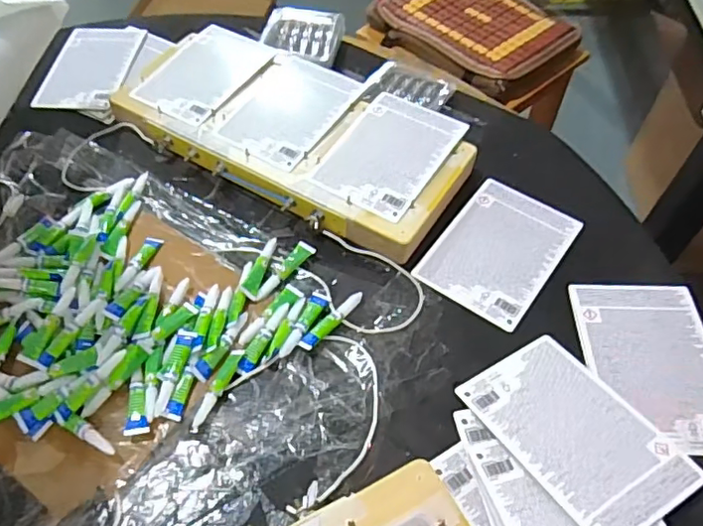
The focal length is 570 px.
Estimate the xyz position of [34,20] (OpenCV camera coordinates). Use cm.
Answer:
(-34.0, -25.9, 59.3)

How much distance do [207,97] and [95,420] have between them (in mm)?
408

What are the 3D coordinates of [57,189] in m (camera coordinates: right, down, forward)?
(-0.351, -0.088, 0.655)

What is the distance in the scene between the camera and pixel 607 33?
7.427ft

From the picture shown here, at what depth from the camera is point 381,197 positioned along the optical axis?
0.61 m

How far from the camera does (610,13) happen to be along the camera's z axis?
221.3 centimetres

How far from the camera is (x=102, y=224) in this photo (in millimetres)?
605

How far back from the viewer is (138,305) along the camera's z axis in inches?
21.23

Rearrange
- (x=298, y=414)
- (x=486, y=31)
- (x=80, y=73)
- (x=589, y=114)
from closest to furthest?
1. (x=298, y=414)
2. (x=80, y=73)
3. (x=486, y=31)
4. (x=589, y=114)

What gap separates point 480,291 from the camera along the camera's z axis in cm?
59.3

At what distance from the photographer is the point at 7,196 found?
644 millimetres

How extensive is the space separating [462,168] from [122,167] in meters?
0.40

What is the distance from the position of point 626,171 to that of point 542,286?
1366 mm

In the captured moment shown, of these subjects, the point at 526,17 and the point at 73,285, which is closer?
the point at 73,285

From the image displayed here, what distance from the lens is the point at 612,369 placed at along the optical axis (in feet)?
1.77

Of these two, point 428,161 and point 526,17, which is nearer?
point 428,161

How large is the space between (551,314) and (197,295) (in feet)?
1.15

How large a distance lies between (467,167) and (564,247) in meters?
0.13

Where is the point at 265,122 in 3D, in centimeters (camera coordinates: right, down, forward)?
(-10.3, -16.4, 67.0)

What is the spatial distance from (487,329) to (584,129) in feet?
5.11

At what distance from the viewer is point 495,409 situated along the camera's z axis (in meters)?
0.51

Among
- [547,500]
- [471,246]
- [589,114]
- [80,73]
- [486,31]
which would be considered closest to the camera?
[547,500]

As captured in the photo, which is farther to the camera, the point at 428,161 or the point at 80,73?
the point at 80,73
